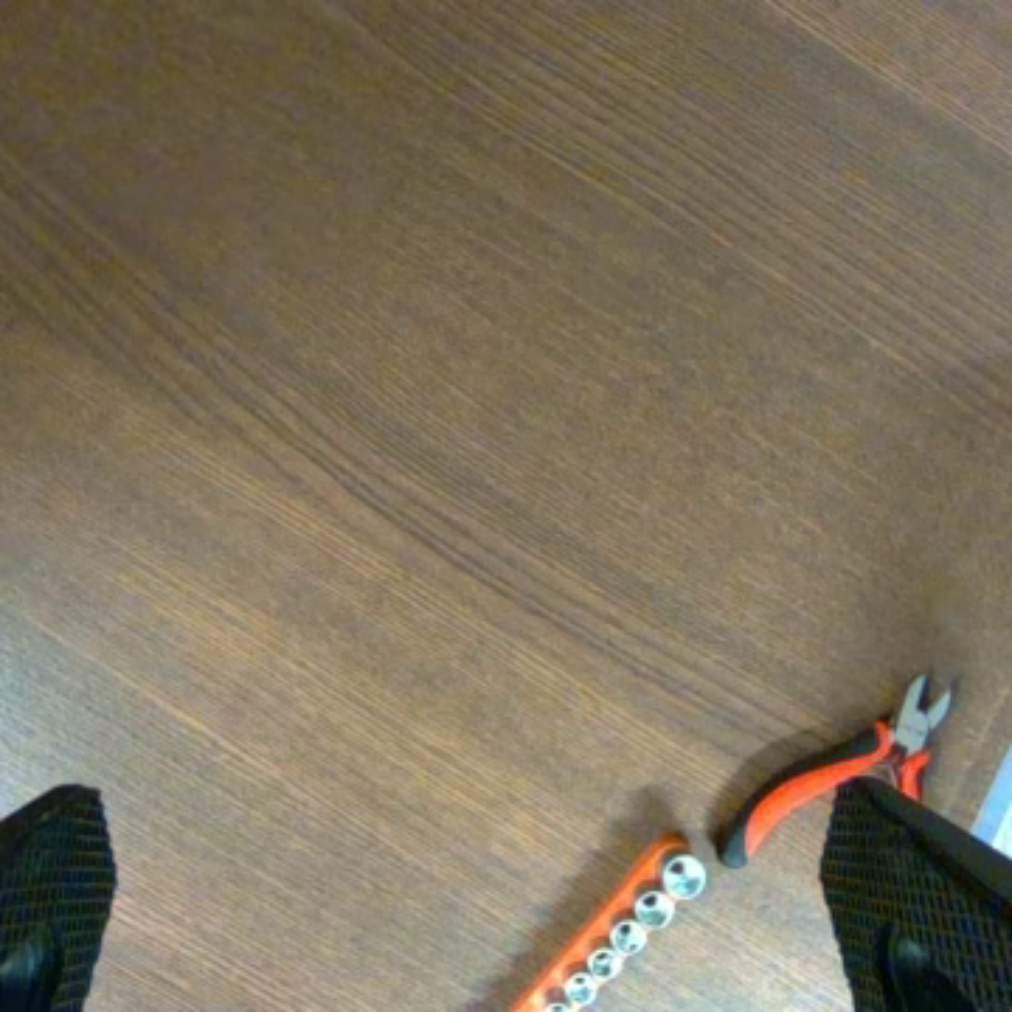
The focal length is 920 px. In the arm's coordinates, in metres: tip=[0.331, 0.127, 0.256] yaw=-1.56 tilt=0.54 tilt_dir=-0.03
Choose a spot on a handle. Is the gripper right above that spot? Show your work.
Handle: at (794, 791)
Where the gripper would land: (458, 651)
Error right in the image ≈ 0.131 m
Error up in the image ≈ -0.053 m
Image right, in the arm's axes = (cos(yaw), sin(yaw)) = (cos(-1.56), sin(-1.56)) = (0.011, -1.000)
Image up, in the arm's axes = (-sin(yaw), cos(yaw)) = (1.000, 0.011)
Move = error right · image right + error up · image up = 0.131 · (0.011, -1.000) + (-0.053) · (1.000, 0.011) = (-0.052, -0.132) m
Goal = tip + move = (0.331, 0.127) + (-0.052, -0.132) = (0.279, -0.005) m
Length of the move = √((-0.052)² + (-0.132)²) = 0.142 m
Lined up (within 0.02 m)? 0.142 ≥ 0.02, so no
